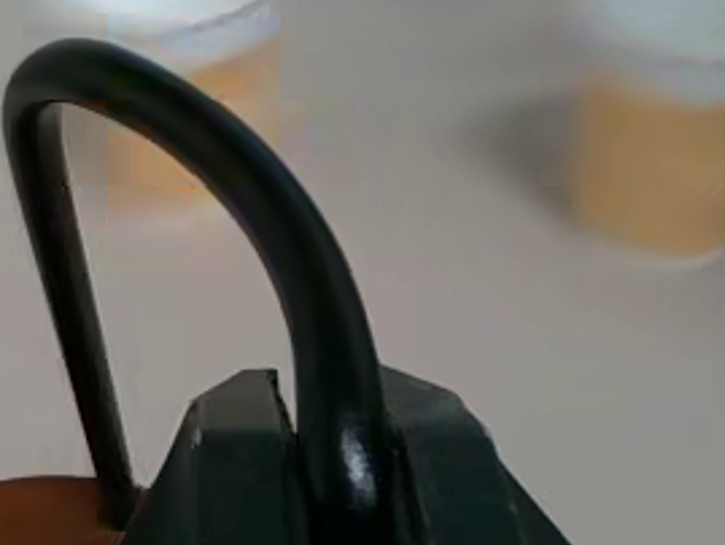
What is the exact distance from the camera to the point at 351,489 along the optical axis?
7.2cm

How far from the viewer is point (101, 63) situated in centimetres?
8.6

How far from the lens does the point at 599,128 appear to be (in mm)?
346

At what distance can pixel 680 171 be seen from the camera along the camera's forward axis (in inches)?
13.48

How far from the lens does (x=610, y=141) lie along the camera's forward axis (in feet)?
1.14

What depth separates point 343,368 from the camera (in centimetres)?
7.6

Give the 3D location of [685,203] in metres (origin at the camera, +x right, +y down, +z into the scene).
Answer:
(0.099, -0.021, 0.351)

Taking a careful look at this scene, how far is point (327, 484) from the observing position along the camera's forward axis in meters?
0.07

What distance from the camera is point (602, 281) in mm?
362

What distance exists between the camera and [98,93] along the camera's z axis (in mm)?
86
